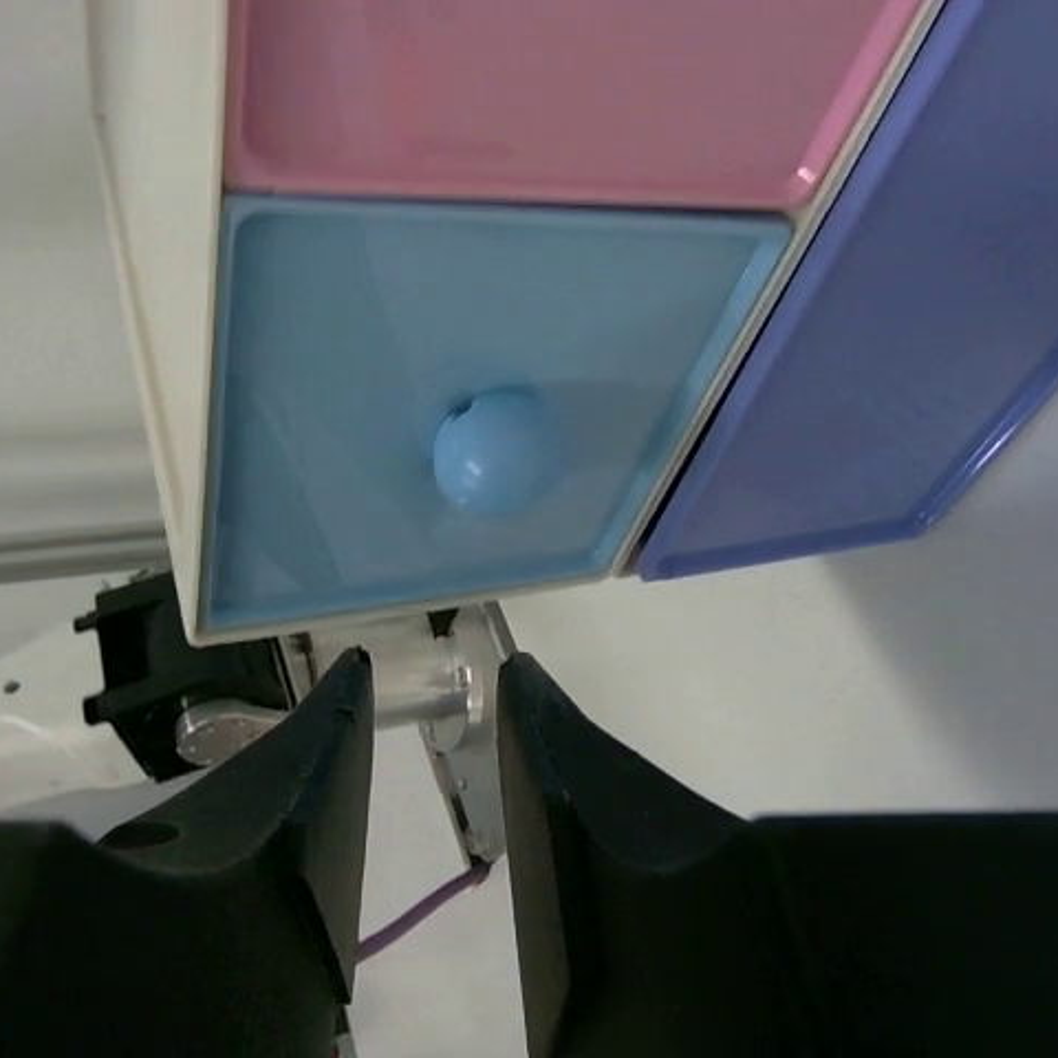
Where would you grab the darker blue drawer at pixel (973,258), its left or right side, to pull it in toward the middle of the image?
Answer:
Left.
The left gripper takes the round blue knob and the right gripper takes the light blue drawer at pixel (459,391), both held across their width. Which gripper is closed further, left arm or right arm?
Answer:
Left arm.
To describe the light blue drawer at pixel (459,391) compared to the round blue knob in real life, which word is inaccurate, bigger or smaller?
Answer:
Smaller.
